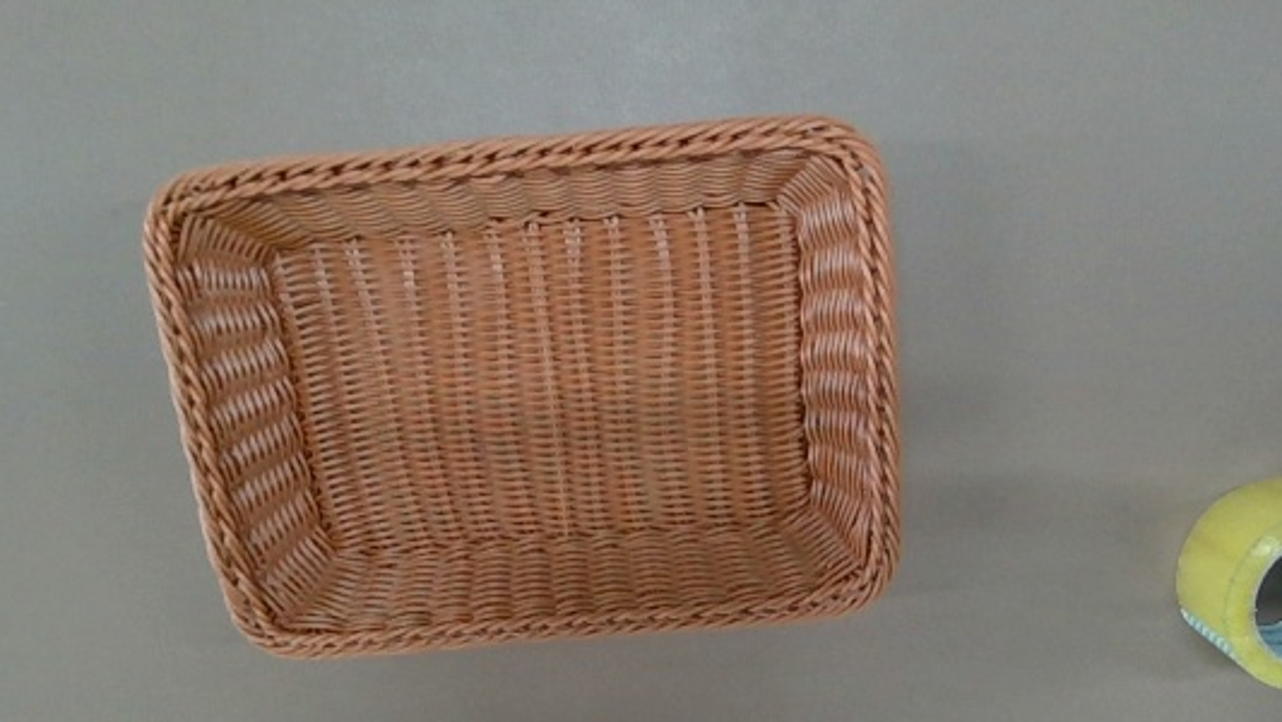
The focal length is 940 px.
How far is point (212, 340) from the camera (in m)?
0.45
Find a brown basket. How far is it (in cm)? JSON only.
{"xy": [518, 388], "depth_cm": 50.0}
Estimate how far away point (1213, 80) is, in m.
0.47
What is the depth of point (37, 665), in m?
0.55
